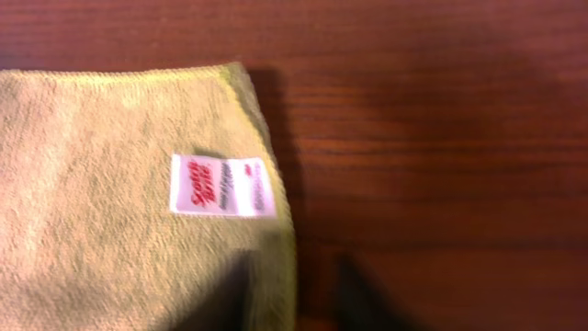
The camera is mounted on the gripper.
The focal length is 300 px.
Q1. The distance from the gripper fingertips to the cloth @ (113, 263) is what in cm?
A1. 6.8 cm

